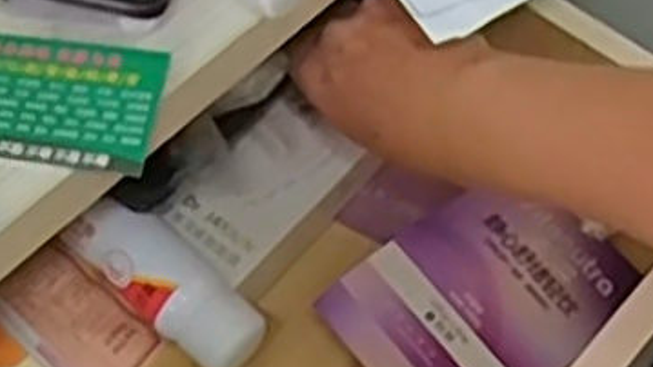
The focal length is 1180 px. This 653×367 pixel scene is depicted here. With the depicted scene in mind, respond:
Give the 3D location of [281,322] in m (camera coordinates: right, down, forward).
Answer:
(-0.022, 0.068, 0.576)

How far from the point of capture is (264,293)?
58.9 cm

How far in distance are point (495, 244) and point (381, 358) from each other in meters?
0.08

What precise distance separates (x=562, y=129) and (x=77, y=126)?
18.0 centimetres

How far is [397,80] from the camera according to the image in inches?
19.68

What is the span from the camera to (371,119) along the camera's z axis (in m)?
0.51

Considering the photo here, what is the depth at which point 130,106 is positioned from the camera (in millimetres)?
434

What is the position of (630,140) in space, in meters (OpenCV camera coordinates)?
(0.107, -0.015, 0.421)

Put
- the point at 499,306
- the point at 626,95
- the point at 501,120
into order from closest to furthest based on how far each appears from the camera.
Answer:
1. the point at 626,95
2. the point at 501,120
3. the point at 499,306

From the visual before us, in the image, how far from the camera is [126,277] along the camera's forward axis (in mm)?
521

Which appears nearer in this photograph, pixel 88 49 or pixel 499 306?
pixel 88 49

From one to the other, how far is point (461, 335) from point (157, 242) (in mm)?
149

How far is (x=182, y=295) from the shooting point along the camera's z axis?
0.52m

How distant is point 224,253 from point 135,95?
13.8 cm

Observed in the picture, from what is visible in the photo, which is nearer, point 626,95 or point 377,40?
point 626,95

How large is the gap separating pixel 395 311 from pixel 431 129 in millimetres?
112

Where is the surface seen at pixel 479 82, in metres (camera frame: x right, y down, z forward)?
(0.061, -0.040, 0.474)

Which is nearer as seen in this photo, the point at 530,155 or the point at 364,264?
the point at 530,155

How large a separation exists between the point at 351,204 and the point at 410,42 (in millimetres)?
131

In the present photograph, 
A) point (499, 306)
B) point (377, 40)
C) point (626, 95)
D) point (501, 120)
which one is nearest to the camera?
point (626, 95)

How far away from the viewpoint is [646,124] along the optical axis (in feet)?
1.36

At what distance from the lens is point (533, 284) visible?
575 millimetres

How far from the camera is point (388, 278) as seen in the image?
57.1 cm
